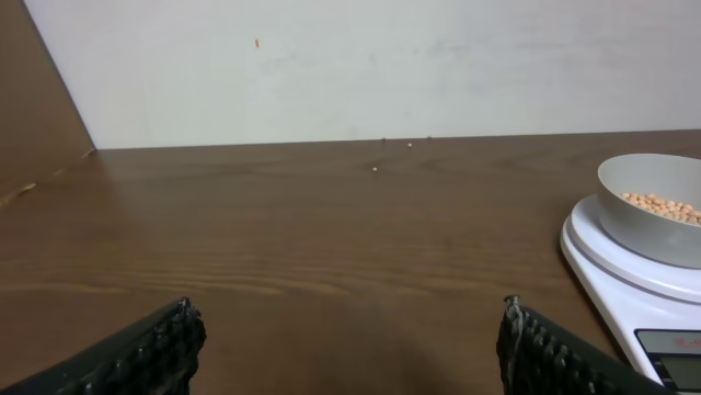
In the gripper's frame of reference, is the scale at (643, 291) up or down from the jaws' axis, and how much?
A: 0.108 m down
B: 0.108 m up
A
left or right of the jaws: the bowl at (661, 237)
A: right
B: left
A
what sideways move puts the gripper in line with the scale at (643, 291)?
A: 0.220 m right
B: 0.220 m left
A
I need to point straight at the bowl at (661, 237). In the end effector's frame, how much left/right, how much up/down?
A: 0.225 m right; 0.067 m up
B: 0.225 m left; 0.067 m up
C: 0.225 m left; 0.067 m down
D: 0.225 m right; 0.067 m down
D
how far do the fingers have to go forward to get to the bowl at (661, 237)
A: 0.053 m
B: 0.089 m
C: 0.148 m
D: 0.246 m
C
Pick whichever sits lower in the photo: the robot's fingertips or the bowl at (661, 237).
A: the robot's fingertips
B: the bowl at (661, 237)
A
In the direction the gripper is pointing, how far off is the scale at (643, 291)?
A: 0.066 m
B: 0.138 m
B
